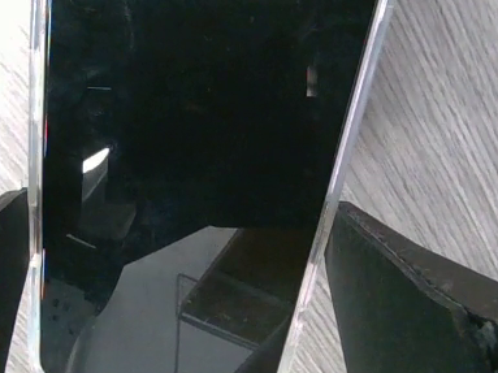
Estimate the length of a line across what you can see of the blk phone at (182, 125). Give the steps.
Real span ≈ 7.4 cm
Opposite edges: (31, 109), (349, 144)
Apparent span = √((349 − 31)² + (144 − 109)²) = 320 px
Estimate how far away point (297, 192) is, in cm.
13.5
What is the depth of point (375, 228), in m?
0.12
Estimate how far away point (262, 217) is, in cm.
13.8
